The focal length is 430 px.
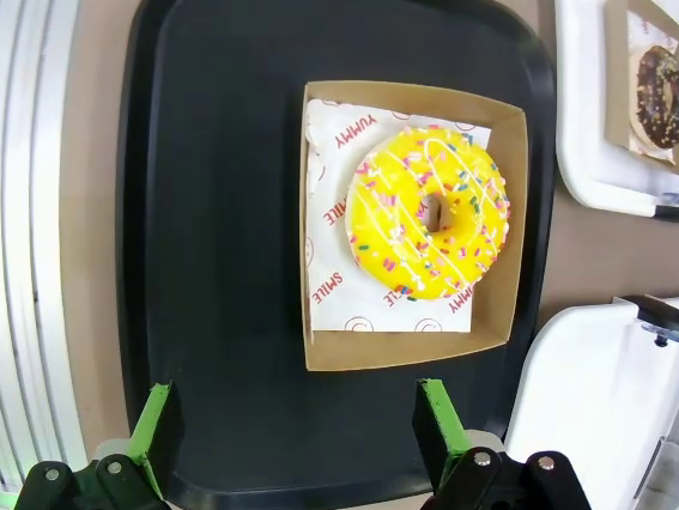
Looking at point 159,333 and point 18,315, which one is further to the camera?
point 18,315

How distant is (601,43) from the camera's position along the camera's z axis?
10.92 inches

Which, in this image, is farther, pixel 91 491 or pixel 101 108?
pixel 101 108

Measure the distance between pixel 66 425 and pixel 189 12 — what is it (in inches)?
13.98

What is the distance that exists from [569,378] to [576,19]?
0.953 ft

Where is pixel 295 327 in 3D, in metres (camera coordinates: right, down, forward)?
(-0.025, 0.042, 0.247)

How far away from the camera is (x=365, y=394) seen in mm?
268

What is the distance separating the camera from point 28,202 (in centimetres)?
27.3

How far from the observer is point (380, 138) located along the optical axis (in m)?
0.233

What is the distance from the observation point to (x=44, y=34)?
0.816 ft

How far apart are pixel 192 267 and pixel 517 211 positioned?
0.189 meters

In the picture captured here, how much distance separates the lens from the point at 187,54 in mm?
203

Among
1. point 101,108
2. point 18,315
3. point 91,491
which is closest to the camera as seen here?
point 91,491

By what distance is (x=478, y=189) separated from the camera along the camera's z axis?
8.56 inches

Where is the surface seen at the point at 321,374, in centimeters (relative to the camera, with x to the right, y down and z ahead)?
(-1.1, 7.2, 25.6)

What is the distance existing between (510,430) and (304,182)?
0.236 m

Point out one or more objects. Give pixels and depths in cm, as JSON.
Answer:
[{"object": "yellow donut", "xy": [426, 228], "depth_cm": 22.7}, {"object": "black tray", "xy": [218, 139], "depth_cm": 21.6}, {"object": "shallow cardboard box", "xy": [326, 348], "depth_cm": 23.3}]

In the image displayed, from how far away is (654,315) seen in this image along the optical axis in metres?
0.294
